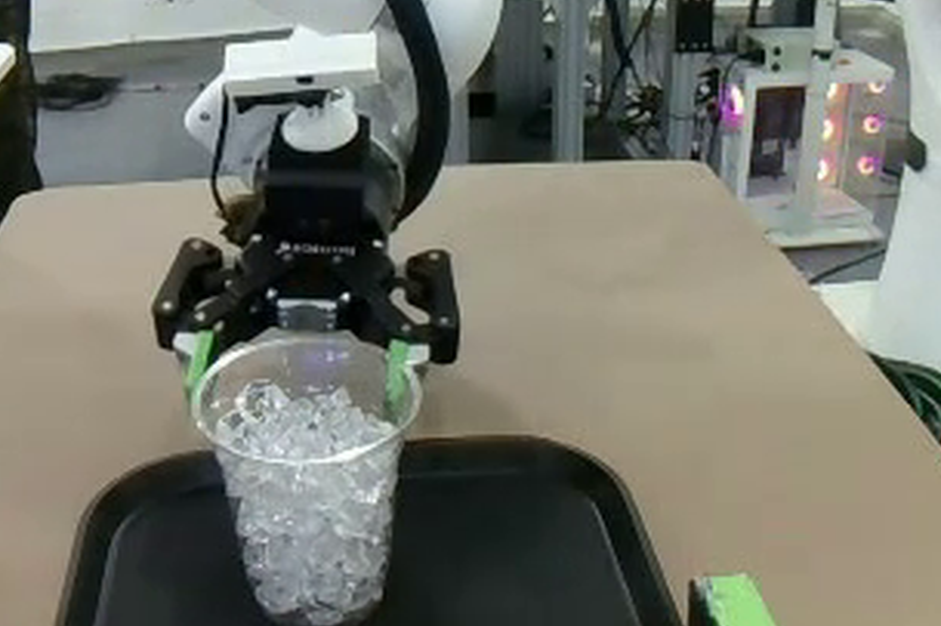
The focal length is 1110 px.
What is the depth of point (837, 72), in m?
2.686
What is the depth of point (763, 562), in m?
0.505
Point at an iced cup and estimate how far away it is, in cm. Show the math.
Pixel: (300, 411)
Endpoints: (264, 610), (319, 334)
Apparent size = √((319 − 264)² + (610 − 334)²) = 281 px
Physical size ≈ 12.1 cm
Distance from the camera = focal length × physical size ÷ apparent size = 1110 × 12.1 ÷ 281 = 47.8 cm
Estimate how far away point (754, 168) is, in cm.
273.8
